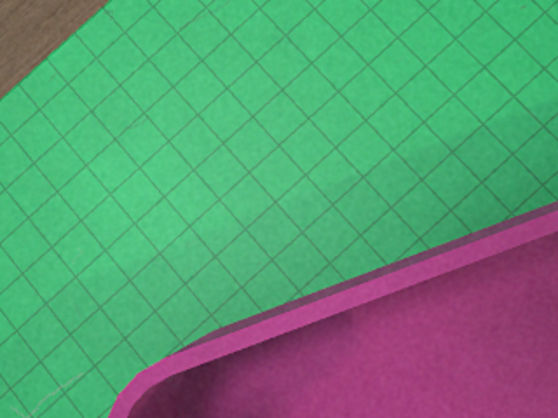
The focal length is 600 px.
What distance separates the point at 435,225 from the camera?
0.178m

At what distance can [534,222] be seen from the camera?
0.132 m

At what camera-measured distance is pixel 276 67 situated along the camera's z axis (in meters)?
0.188

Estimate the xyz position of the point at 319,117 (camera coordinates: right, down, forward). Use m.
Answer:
(0.013, -0.029, 0.185)

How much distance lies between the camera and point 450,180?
178 mm

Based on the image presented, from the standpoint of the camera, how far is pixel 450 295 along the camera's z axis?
17.4 centimetres

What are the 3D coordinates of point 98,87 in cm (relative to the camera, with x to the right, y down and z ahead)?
(-5.8, -4.0, 19.7)

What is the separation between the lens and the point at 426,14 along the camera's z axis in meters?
0.182

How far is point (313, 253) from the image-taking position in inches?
7.23

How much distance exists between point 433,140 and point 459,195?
1.9 cm

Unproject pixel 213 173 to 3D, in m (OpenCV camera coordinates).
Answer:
(-0.020, -0.011, 0.190)

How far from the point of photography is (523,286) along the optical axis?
171 mm

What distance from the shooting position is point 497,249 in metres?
0.133
